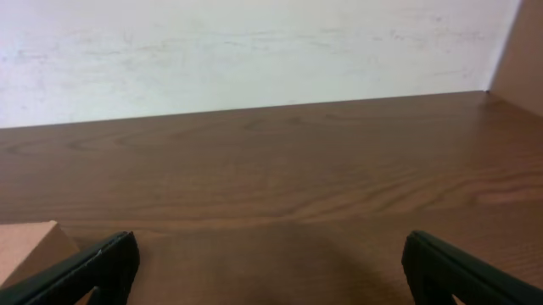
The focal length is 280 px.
Relative to the camera, the white wall seen at x=254, y=51 sits at a depth of 54.5 centimeters.
The white wall seen at x=254, y=51 lies at a distance from the surface at x=324, y=158 of about 26.5 centimeters.
When the surface at x=185, y=67 and the surface at x=153, y=226 are compared by distance to the camera, the closer is the surface at x=153, y=226.
The distance from the camera to the surface at x=397, y=214 is 32.5 centimeters.
